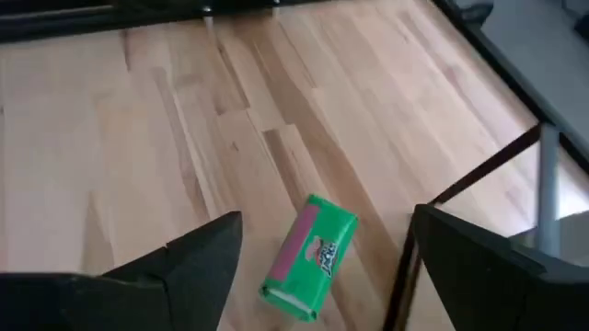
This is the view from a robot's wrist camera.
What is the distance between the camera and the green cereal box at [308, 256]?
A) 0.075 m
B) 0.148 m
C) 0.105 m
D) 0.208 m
D)
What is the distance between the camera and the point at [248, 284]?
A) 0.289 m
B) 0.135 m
A)
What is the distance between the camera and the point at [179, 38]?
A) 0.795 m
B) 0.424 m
B)
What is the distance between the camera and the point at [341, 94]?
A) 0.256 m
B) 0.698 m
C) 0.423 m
C)
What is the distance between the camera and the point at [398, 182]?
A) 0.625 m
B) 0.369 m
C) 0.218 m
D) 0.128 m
B)
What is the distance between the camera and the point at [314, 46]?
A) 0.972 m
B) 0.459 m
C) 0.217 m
B)
